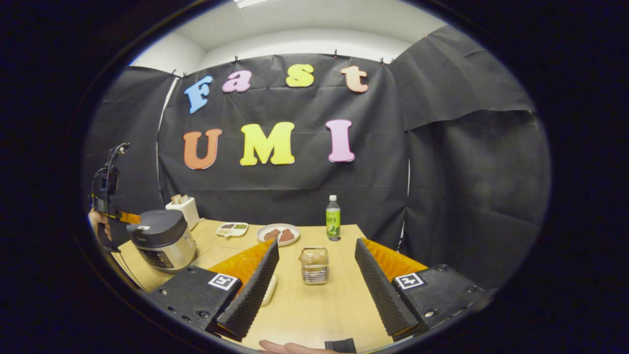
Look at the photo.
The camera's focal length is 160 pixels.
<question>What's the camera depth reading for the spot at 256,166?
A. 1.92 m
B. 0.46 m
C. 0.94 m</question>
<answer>C. 0.94 m</answer>
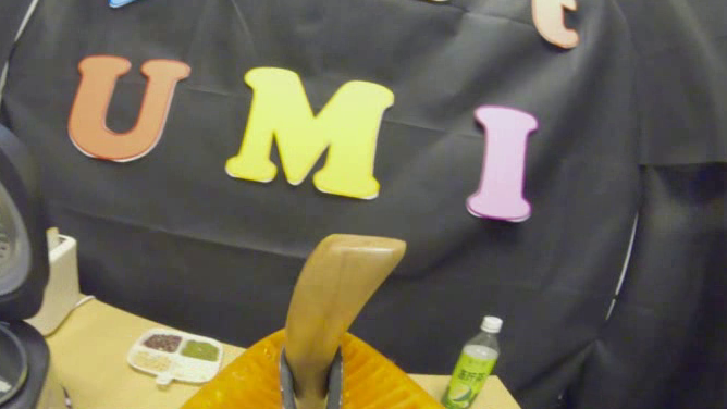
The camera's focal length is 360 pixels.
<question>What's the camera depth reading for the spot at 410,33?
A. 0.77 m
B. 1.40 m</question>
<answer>A. 0.77 m</answer>
